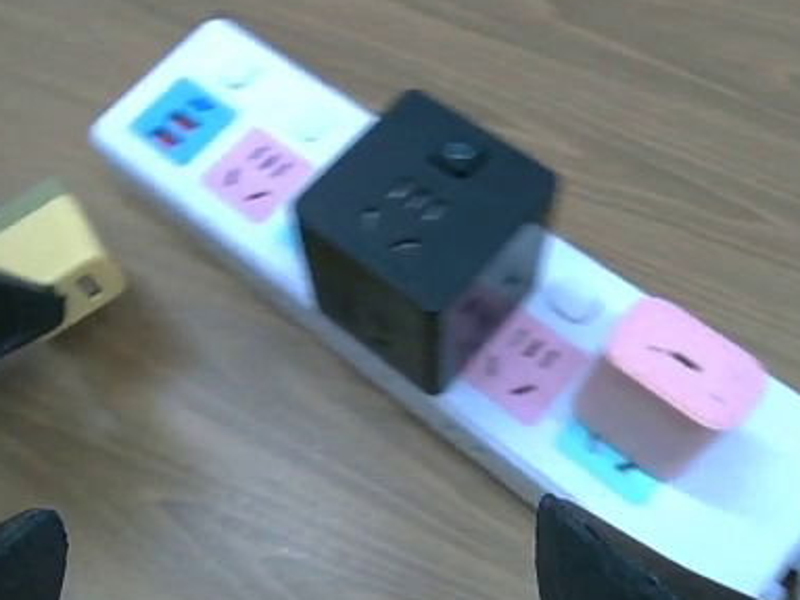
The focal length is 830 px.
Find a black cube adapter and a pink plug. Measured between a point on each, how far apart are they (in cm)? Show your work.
Black cube adapter: pixel (427, 222), depth ≈ 23.3 cm
Pink plug: pixel (667, 379), depth ≈ 22.6 cm
Offset in the image plane ≈ 7.9 cm
Depth offset = 23.3 - 22.6 = 0.7 cm
Straight-line distance = √(offset in the image plane² + depth offset²) = √(7.9² + 0.7²) = 7.9 cm
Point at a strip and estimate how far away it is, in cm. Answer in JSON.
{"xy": [792, 460], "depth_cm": 25.6}
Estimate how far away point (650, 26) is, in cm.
36.0
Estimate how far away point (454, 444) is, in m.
0.30
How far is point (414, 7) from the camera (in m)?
0.38
